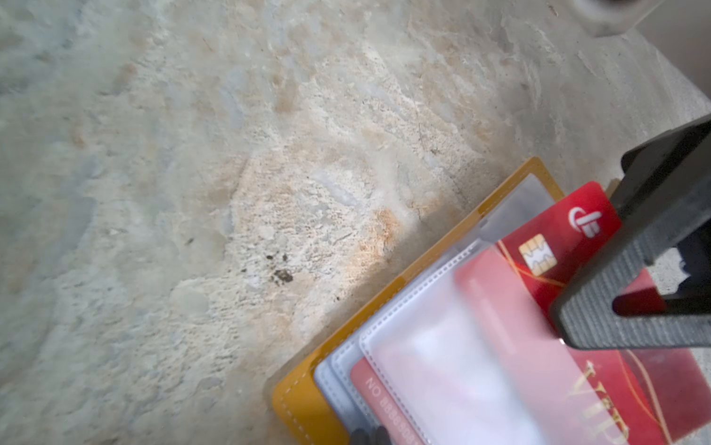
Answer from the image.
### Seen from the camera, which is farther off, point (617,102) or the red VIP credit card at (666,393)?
point (617,102)

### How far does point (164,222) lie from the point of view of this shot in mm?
100

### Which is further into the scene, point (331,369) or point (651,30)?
point (651,30)

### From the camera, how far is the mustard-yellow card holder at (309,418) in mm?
91

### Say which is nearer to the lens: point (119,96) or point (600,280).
point (600,280)

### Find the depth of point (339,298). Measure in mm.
110

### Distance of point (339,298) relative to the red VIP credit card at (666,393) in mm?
109

